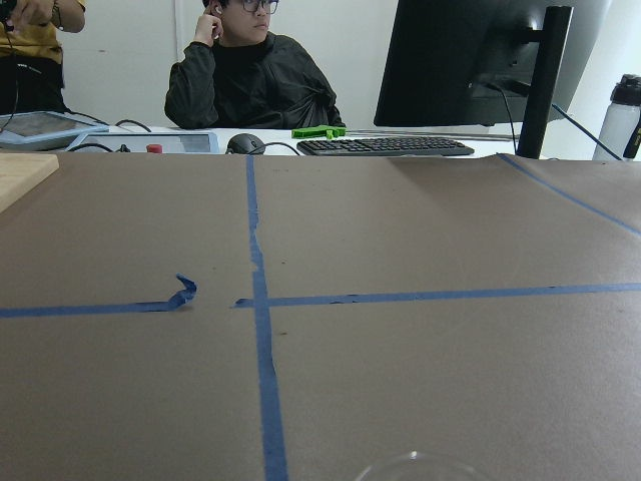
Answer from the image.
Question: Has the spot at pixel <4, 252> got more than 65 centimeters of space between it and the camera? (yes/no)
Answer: no

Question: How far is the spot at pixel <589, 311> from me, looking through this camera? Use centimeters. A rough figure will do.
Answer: 34 centimeters from the camera.

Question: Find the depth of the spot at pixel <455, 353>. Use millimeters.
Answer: That's 286 millimeters.

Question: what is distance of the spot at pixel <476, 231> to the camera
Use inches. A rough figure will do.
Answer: I'd estimate 18 inches.

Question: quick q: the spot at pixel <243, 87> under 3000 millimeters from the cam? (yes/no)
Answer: yes

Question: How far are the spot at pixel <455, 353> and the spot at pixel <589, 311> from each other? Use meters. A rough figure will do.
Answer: My estimate is 0.13 meters.

